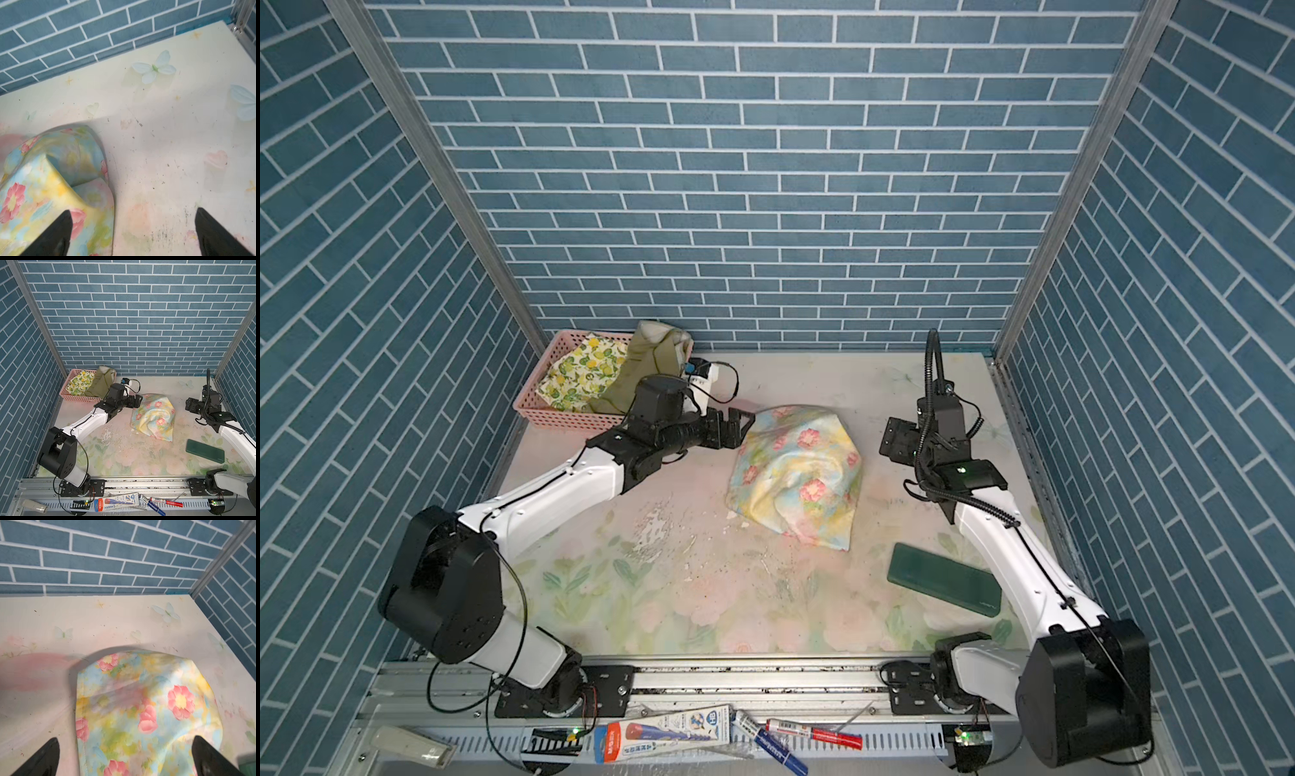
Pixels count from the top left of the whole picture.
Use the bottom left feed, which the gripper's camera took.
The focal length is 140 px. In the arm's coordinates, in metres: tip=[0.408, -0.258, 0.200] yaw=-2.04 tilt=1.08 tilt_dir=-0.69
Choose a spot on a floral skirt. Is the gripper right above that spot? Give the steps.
Floral skirt: at (146, 714)
Spot straight below the gripper: (84, 751)
Offset right in the image ≈ 0.074 m
Offset up in the image ≈ 0.042 m
Image right, in the arm's axes = (cos(yaw), sin(yaw)) = (cos(-2.04), sin(-2.04)) = (-0.452, -0.892)
Image up, in the arm's axes = (-sin(yaw), cos(yaw)) = (0.892, -0.452)
Move = offset right × image right + offset up × image up = 0.074 × (-0.452, -0.892) + 0.042 × (0.892, -0.452) = (0.004, -0.085) m
New position = tip + move = (0.408, -0.258) + (0.004, -0.085) = (0.412, -0.343) m
Length of the move = √(0.004² + (-0.085)²) = 0.085 m
Lined up (within 0.02 m)? 0.085 ≥ 0.02, so no
